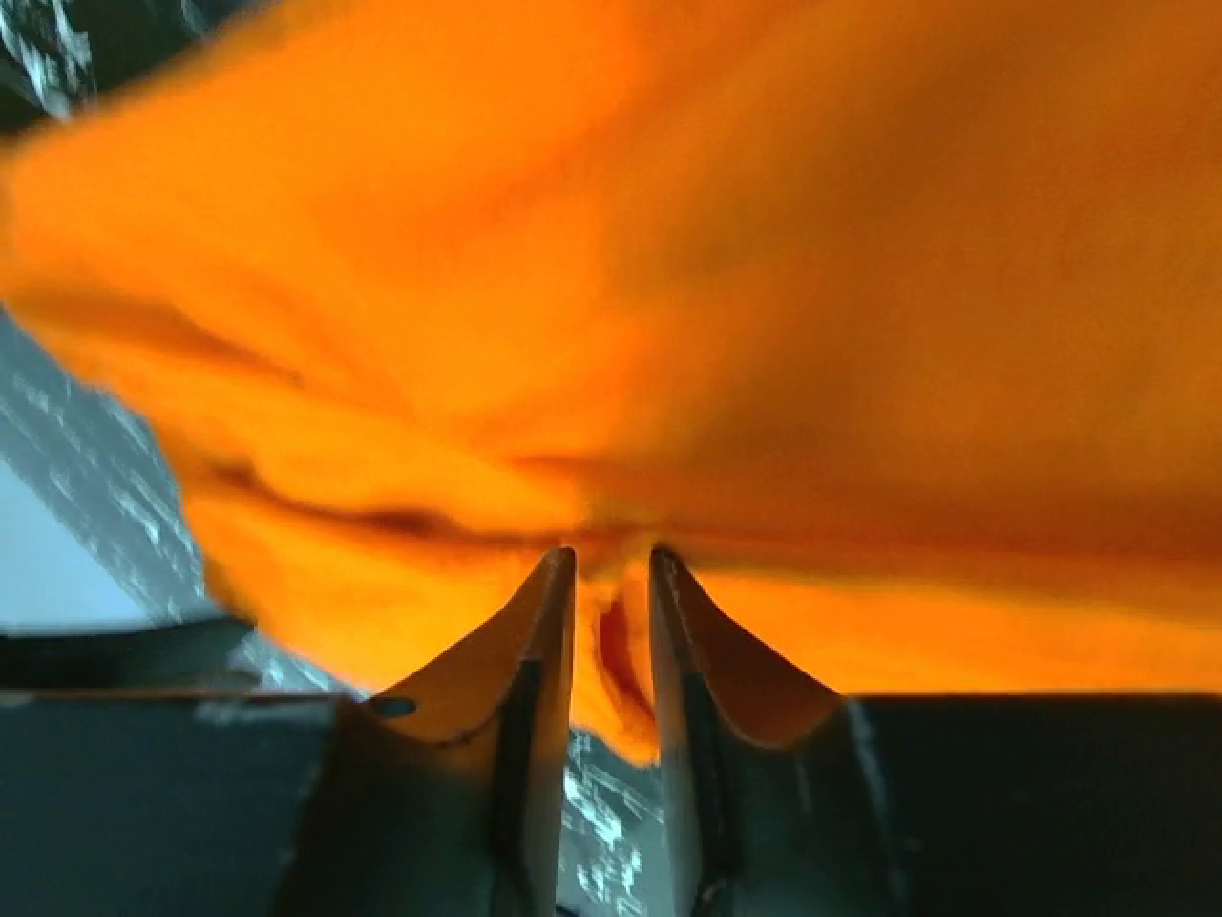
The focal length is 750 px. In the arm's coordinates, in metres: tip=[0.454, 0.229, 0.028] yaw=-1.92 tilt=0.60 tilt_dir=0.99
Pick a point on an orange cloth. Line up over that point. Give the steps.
Orange cloth: pixel (821, 295)
Spot straight below the gripper: (631, 539)
Offset right in the image ≈ 0.028 m
Offset up in the image ≈ 0.062 m
Image right, in the arm's axes = (cos(yaw), sin(yaw)) = (cos(-1.92), sin(-1.92)) = (-0.342, -0.940)
Image up, in the arm's axes = (-sin(yaw), cos(yaw)) = (0.940, -0.342)
Move = offset right × image right + offset up × image up = 0.028 × (-0.342, -0.940) + 0.062 × (0.940, -0.342) = (0.049, -0.048) m
Target = tip + move = (0.454, 0.229) + (0.049, -0.048) = (0.503, 0.181) m
Length of the move = √(0.049² + (-0.048)²) = 0.069 m
Lined up before moving (within 0.02 m)? 0.069 ≥ 0.02, so no
